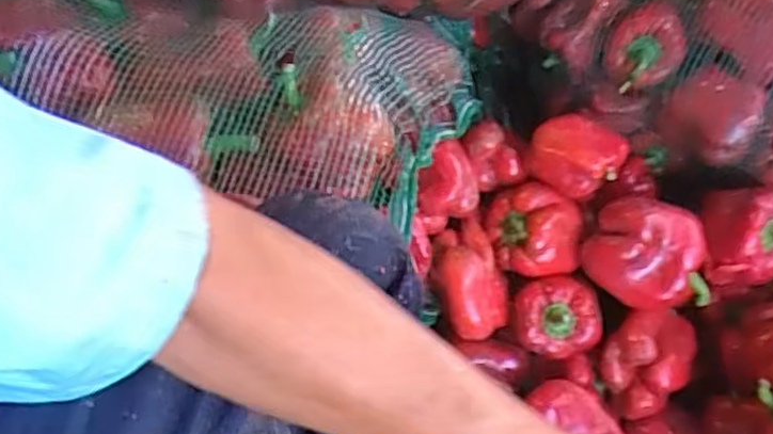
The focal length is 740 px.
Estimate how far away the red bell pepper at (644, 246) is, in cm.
76.3
